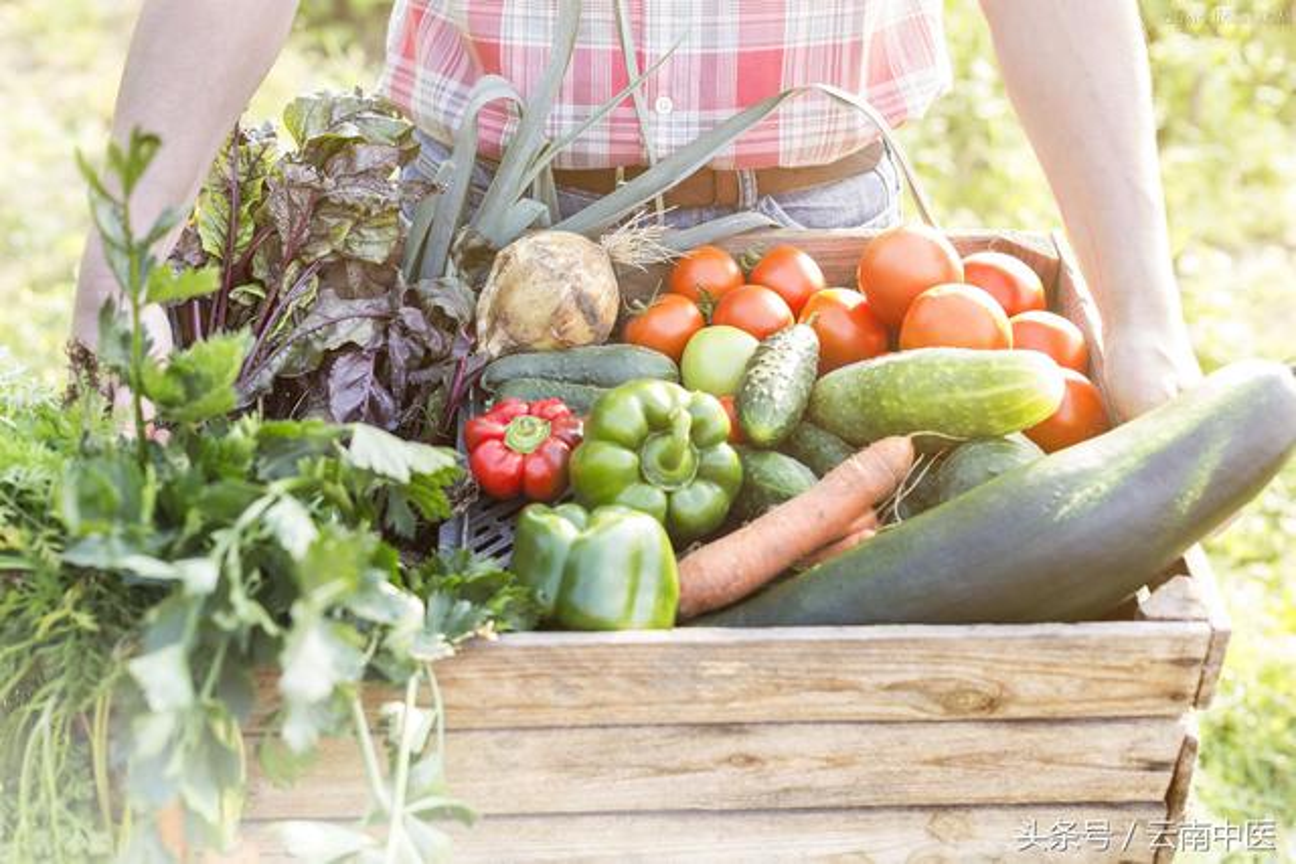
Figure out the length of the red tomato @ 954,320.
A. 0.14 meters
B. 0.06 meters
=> B
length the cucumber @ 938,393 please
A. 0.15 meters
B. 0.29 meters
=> A
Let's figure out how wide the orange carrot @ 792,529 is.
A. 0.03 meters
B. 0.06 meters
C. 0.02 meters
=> A
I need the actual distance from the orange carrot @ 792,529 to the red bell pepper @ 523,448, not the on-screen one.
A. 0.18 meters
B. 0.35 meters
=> A
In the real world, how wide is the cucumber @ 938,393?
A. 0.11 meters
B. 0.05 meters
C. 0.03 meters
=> B
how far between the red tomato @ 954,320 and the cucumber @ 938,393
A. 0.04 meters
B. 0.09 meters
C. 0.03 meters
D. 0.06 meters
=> B
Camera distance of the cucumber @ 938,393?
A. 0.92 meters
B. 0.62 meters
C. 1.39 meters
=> C
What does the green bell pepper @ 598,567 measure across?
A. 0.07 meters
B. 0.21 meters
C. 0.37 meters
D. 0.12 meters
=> A
